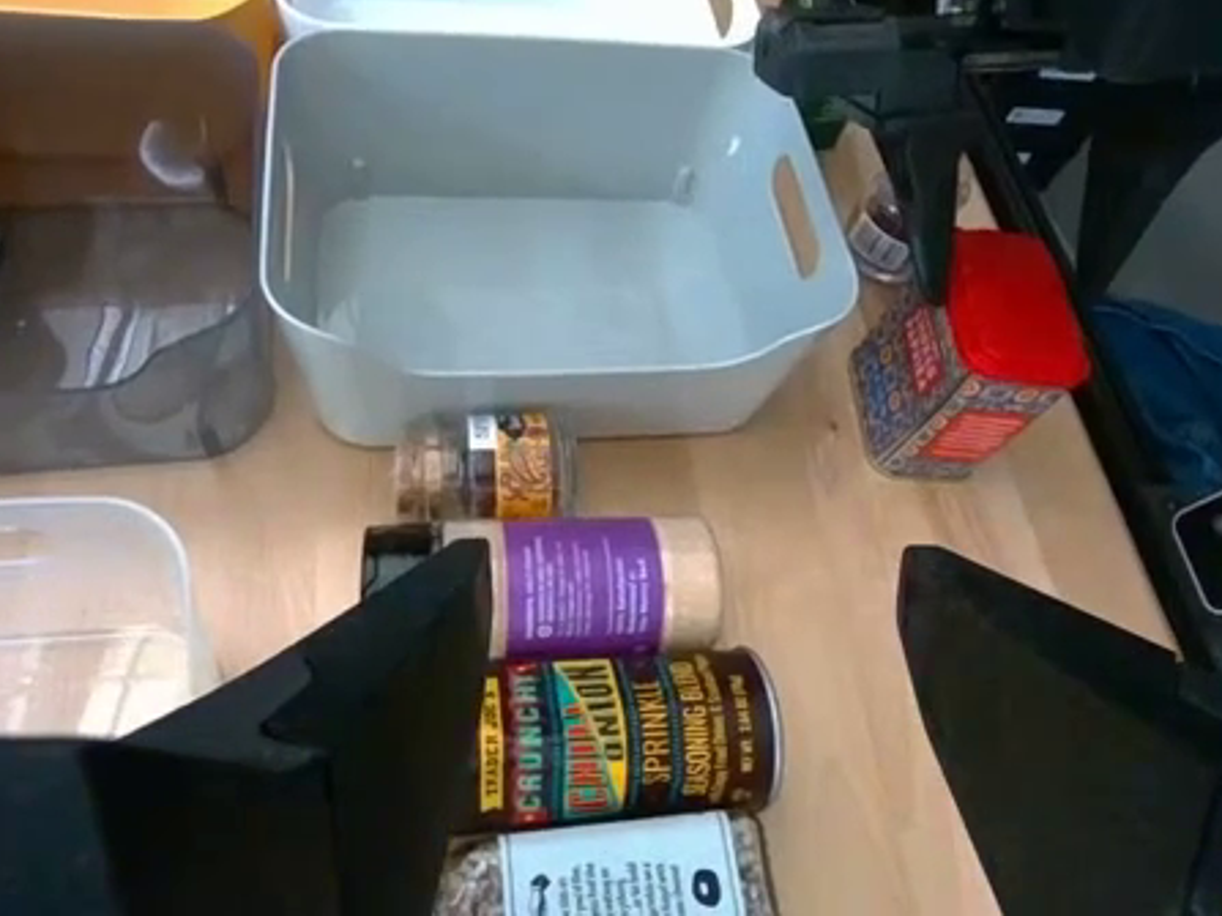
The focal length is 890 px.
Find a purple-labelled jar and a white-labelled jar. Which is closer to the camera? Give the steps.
Purple-labelled jar: at (583, 583), depth ~ 26.6 cm
White-labelled jar: at (600, 873), depth ~ 22.9 cm
Comparison: 22.9 < 26.6
Answer: white-labelled jar
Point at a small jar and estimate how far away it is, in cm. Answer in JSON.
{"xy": [482, 460], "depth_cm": 28.7}
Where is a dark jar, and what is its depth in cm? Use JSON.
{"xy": [627, 736], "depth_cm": 24.3}
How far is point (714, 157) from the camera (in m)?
0.386
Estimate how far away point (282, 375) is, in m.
0.333
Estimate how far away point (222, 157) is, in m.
0.351
